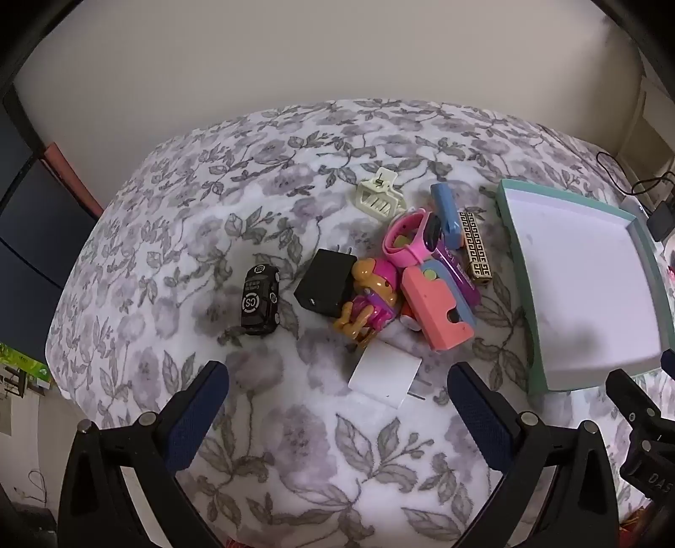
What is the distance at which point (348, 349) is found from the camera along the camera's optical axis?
0.21m

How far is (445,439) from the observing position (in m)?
0.17

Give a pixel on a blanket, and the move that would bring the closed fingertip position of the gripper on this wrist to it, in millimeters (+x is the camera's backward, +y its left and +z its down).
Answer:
(262, 455), offset (-49, 62, 105)

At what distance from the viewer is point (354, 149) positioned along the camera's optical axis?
33.2 cm

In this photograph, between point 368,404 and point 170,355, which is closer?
point 368,404

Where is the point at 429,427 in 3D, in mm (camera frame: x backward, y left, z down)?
(-172, -72, 107)

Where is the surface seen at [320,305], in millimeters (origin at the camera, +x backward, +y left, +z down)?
(-214, 13, 13)

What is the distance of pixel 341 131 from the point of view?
14.56 inches

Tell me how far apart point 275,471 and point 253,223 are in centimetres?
26.9

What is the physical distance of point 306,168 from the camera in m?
0.32

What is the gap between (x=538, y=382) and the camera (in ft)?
0.49

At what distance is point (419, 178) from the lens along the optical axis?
290mm

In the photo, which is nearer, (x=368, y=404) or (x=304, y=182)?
(x=368, y=404)

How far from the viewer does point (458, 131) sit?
330 mm

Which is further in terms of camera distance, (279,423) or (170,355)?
(170,355)

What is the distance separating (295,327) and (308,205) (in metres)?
0.15

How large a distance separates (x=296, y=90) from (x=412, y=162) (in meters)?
0.35

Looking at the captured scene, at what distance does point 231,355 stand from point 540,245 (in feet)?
1.13
